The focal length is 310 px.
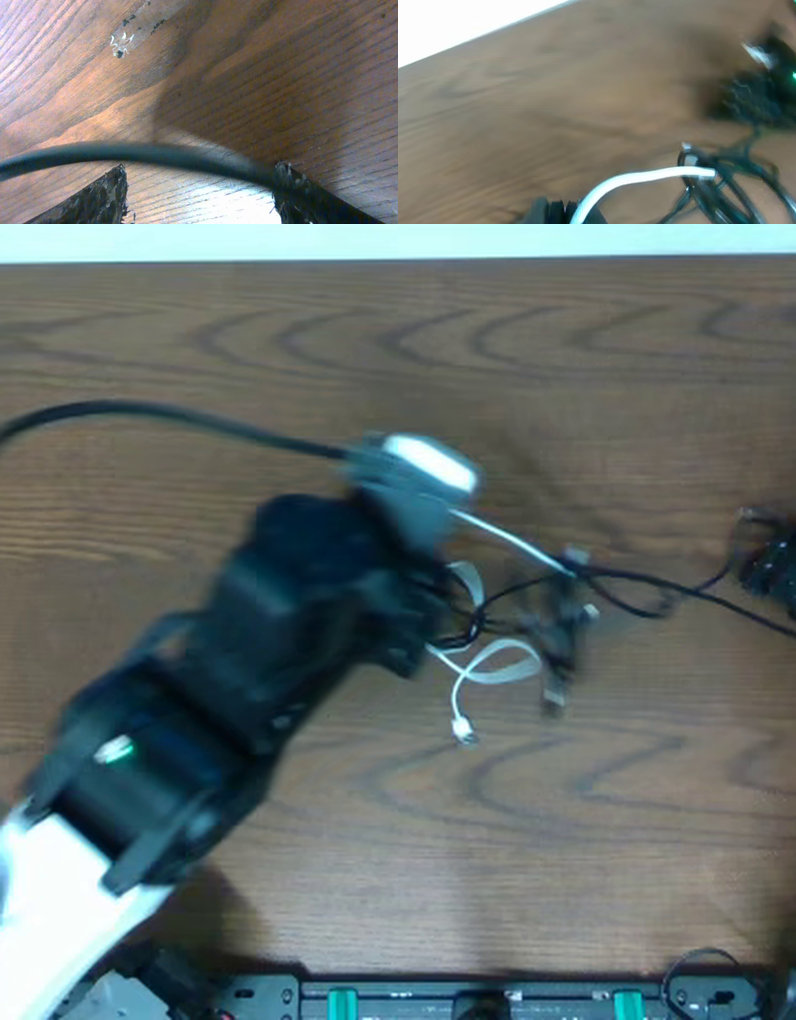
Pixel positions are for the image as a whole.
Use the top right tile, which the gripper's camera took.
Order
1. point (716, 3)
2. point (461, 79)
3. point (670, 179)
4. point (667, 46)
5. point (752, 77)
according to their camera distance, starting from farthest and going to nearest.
point (716, 3) → point (667, 46) → point (461, 79) → point (670, 179) → point (752, 77)

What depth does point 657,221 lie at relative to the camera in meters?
0.42

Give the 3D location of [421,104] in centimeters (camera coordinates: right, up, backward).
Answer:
(-29.3, 1.2, -49.4)

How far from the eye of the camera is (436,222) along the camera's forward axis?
397mm

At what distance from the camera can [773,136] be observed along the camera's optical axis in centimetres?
49.7

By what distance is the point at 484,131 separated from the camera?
47.4 cm

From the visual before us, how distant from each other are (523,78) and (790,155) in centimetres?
42.6

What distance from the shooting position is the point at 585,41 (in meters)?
0.59

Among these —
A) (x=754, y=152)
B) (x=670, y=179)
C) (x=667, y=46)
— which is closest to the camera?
(x=670, y=179)

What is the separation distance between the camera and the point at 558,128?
1.589 feet

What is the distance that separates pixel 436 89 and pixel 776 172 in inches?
21.34

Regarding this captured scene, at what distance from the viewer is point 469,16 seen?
56.5 centimetres

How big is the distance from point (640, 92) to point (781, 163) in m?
0.22

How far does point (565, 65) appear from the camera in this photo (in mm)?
552

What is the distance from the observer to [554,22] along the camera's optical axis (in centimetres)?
61.2

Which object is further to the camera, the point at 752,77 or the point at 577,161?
the point at 577,161

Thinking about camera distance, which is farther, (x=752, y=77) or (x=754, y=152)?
(x=754, y=152)

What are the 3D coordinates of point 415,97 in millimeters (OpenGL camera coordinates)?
(-309, 25, -502)

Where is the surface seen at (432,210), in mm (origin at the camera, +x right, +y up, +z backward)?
(-223, -134, -404)

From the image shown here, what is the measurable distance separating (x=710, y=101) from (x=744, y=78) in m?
0.12

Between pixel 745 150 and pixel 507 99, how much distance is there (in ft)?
1.22

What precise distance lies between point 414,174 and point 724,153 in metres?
0.45
